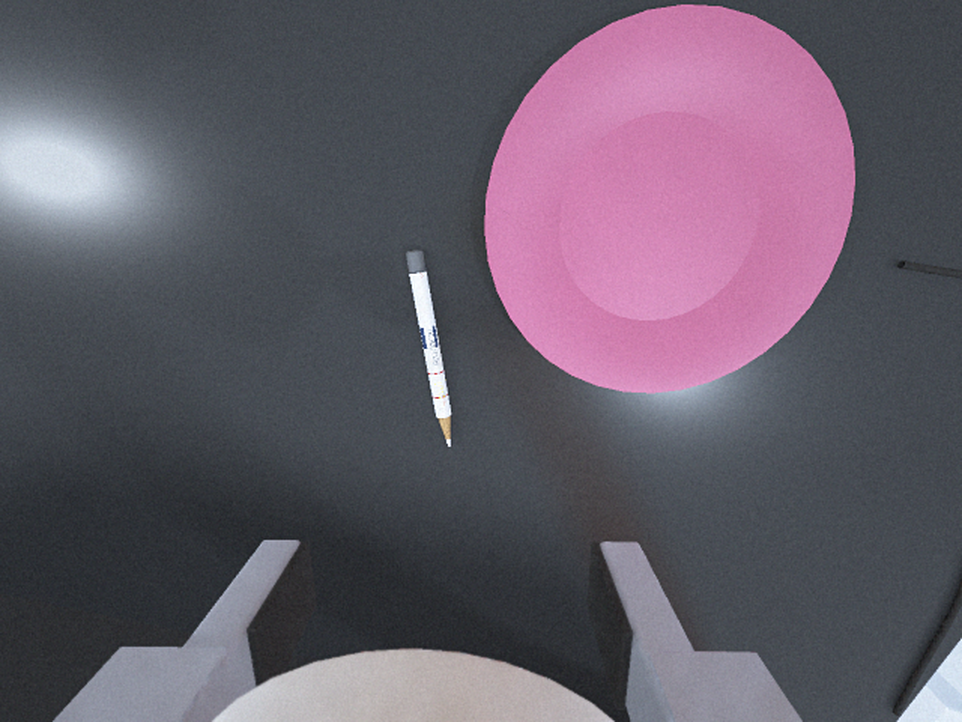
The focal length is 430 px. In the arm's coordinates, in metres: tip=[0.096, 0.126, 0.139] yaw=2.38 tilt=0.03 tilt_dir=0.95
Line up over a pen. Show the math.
Pen: at (430, 339)
Where the gripper would land: (468, 383)
Gap right in the picture ≈ -0.023 m
Gap up in the picture ≈ 0.032 m
Picture right, in the arm's axes = (cos(yaw), sin(yaw)) = (cos(2.38), sin(2.38)) = (-0.724, 0.690)
Picture up, in the arm's axes = (-sin(yaw), cos(yaw)) = (-0.690, -0.724)
Move = gap right × picture right + gap up × picture up = -0.023 × (-0.724, 0.690) + 0.032 × (-0.690, -0.724) = (-0.005, -0.039) m
Target = tip + move = (0.096, 0.126) + (-0.005, -0.039) = (0.091, 0.087) m
Length of the move = √((-0.005)² + (-0.039)²) = 0.039 m
Lined up to begin with (within 0.02 m)? 0.039 ≥ 0.02, so no
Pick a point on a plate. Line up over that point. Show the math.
Plate: at (669, 199)
Where the gripper would land: (468, 383)
Gap right in the picture ≈ 0.113 m
Gap up in the picture ≈ 0.110 m
Picture right, in the arm's axes = (cos(yaw), sin(yaw)) = (cos(2.38), sin(2.38)) = (-0.724, 0.690)
Picture up, in the arm's axes = (-sin(yaw), cos(yaw)) = (-0.690, -0.724)
Move = gap right × picture right + gap up × picture up = 0.113 × (-0.724, 0.690) + 0.110 × (-0.690, -0.724) = (-0.158, -0.002) m
Target = tip + move = (0.096, 0.126) + (-0.158, -0.002) = (-0.062, 0.124) m
Length of the move = √((-0.158)² + (-0.002)²) = 0.158 m
Lined up to begin with (within 0.02 m)? 0.158 ≥ 0.02, so no
